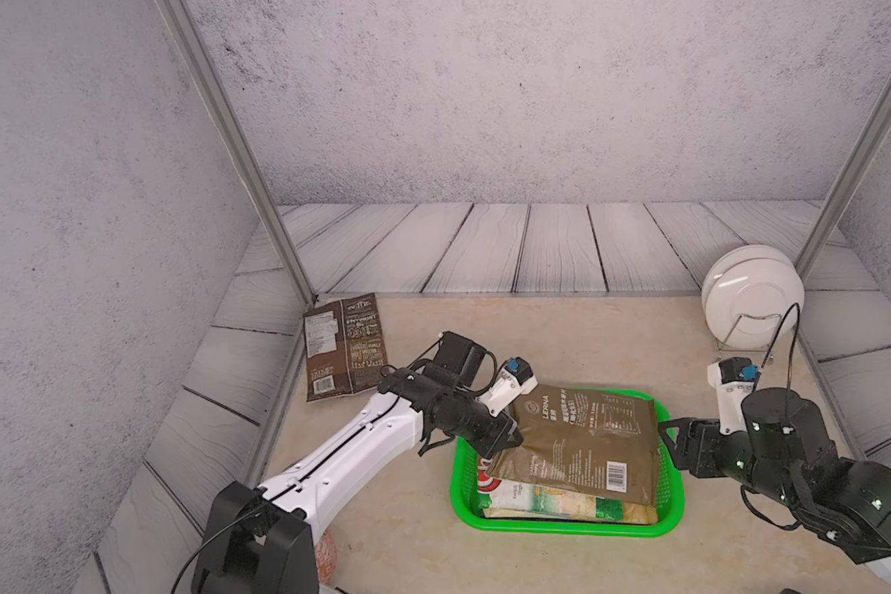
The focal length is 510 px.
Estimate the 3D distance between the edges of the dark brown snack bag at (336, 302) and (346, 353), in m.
0.156
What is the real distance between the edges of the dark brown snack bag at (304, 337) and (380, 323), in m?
0.168
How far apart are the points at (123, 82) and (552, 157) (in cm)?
67.8
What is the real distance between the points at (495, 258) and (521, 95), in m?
0.382
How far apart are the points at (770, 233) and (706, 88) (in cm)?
39.4
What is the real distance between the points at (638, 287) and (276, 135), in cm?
85.7
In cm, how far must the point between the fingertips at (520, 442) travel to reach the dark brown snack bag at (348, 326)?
55.3
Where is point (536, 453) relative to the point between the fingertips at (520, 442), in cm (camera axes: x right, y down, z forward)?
2.6, 1.7, -0.4
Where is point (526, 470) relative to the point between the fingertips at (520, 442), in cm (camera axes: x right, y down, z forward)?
1.0, 4.4, -0.4
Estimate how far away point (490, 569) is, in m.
0.833
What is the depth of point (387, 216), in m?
1.101
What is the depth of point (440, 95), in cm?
91.2
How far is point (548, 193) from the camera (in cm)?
105.9
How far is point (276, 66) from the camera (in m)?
0.872
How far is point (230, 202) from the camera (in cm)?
96.0
